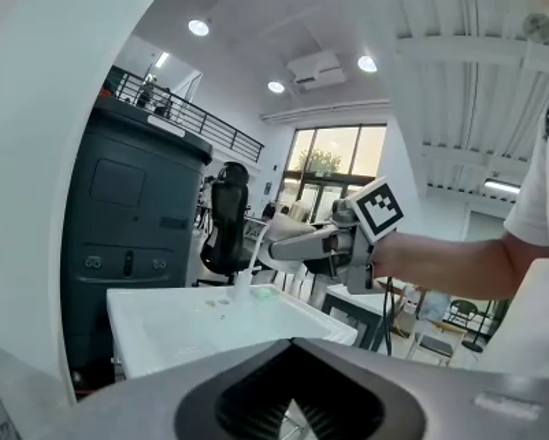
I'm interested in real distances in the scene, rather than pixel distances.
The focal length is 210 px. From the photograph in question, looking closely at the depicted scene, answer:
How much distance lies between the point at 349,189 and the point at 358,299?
4.914 m

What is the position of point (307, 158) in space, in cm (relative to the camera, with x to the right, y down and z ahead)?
(107.9, -206.3, 674.2)

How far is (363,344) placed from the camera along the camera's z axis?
1.110 m

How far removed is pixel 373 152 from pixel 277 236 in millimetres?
6090

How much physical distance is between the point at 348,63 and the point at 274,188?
4383 mm

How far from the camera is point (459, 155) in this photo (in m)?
2.391

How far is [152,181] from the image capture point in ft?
2.099

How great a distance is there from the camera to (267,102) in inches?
277.97

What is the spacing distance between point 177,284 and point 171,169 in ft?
1.482

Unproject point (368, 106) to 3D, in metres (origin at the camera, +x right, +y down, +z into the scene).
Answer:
(2.448, -3.052, 4.872)

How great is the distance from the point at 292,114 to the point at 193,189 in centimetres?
670.5

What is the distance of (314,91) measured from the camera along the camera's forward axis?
6.153 meters

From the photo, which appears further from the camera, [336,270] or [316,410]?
[336,270]

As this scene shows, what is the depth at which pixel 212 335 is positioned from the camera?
499 millimetres

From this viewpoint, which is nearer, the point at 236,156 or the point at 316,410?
the point at 316,410

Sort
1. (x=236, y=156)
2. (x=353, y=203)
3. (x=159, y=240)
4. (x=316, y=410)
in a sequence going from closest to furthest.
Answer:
(x=316, y=410), (x=353, y=203), (x=159, y=240), (x=236, y=156)

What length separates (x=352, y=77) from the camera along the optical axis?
5082 mm

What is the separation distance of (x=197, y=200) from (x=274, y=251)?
0.668 meters

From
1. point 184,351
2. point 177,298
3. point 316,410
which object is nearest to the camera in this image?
point 316,410

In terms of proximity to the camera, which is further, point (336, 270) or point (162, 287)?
point (162, 287)

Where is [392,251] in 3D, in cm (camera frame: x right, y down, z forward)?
(16.8, 4.3, 26.6)

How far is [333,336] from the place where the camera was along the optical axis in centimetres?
63.8

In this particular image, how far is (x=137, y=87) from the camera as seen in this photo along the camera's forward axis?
444.8 centimetres
